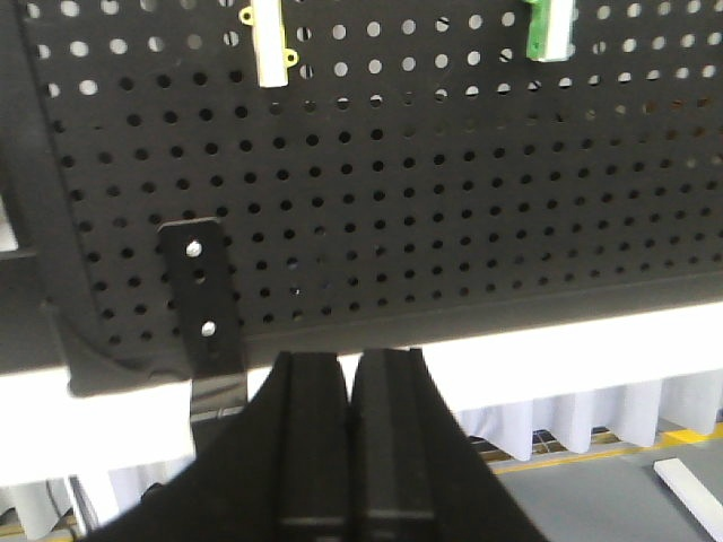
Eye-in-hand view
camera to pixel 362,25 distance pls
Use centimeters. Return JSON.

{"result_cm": 25.3}

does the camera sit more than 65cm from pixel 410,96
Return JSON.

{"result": false}

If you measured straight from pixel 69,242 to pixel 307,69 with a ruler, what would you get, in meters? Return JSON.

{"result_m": 0.139}

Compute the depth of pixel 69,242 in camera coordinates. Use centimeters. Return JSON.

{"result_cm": 26.6}

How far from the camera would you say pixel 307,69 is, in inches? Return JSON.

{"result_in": 10.1}

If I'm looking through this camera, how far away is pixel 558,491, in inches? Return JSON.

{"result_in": 49.0}

